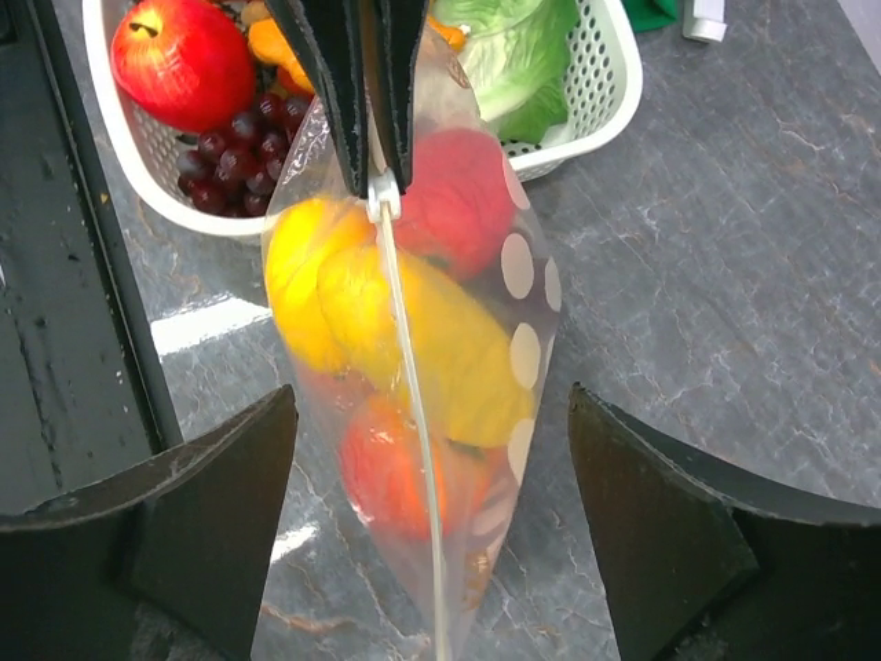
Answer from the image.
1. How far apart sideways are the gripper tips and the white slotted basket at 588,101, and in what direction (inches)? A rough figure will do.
right: 5
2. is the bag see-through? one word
Yes
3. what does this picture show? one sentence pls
A black gripper is at the slider of a clear zip bag full of colorful produce, with a white basket of fruit and greens behind it.
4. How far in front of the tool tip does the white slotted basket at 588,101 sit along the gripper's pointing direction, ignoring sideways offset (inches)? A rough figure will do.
13
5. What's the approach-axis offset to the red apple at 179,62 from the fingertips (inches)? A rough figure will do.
9
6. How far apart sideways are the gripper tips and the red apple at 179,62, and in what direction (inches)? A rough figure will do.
left: 6
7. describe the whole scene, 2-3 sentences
A clear zip bag with pale dots, holding red, yellow and orange produce, is on a grey marbled surface, with black gripper jaws at its white slider. Behind it is a white perforated basket with a red apple, dark grapes and leafy greens. More black gripper parts show at the bottom corners, and a dark panel runs down the left side.
